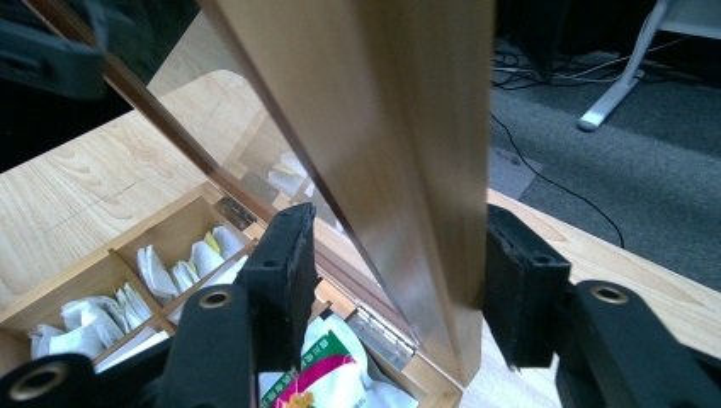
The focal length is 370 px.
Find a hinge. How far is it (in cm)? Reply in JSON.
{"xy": [376, 335], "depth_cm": 19.2}
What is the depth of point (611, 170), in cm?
125.9
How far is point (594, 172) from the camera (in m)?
1.262
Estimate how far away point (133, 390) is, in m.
0.060
